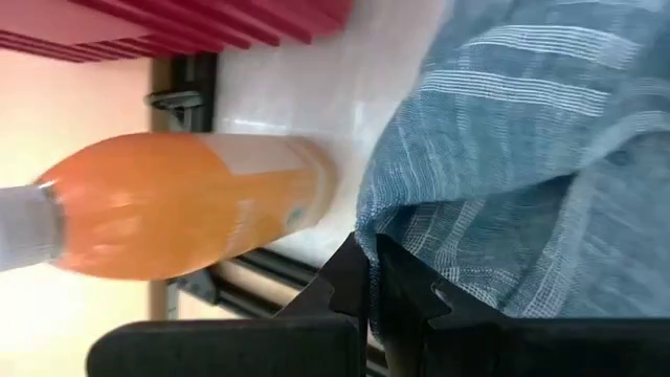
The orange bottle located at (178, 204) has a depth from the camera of 16.8 cm.
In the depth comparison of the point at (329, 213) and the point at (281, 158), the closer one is the point at (281, 158).
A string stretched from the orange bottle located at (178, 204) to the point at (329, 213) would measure 14.6 cm.
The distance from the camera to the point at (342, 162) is 28.2 cm.
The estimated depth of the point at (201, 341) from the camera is 3.5 cm.
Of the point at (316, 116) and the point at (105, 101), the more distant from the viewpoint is the point at (105, 101).
